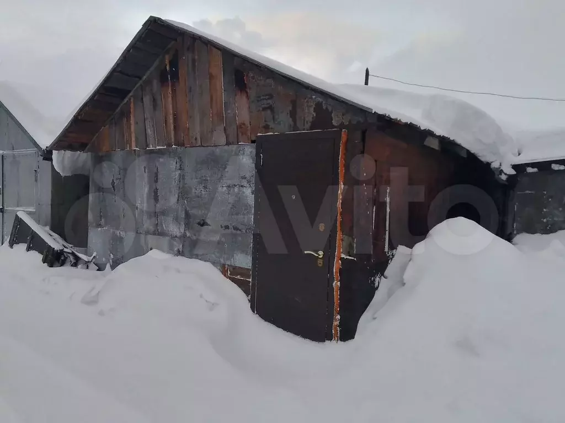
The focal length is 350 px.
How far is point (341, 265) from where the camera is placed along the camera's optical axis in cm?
359

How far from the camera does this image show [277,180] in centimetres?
398

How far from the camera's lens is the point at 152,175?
5.50 metres

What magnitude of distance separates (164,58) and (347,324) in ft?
14.8

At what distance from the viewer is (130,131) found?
18.9ft

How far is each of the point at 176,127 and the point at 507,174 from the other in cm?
491

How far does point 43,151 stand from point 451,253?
7.34 metres

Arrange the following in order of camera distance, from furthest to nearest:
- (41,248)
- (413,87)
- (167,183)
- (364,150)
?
(413,87) → (41,248) → (167,183) → (364,150)

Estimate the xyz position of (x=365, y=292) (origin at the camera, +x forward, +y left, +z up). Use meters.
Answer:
(3.73, -0.90, -0.87)

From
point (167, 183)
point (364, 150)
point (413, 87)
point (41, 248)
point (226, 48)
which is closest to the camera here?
point (364, 150)

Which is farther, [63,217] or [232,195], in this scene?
[63,217]

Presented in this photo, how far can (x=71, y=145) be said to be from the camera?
247 inches

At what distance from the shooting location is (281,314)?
397cm

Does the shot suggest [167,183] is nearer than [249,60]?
No

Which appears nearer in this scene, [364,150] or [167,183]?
[364,150]

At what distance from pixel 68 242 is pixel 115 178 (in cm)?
247

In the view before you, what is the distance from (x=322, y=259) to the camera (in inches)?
145

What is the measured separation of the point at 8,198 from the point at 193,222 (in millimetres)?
6558

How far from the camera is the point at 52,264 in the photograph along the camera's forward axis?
21.4ft

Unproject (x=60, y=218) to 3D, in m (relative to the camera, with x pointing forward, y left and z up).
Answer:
(7.41, 4.75, -0.16)

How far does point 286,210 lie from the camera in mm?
3934

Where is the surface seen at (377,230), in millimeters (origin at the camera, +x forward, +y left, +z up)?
(3709, -1016, -204)

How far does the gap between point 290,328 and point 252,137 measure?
2311mm
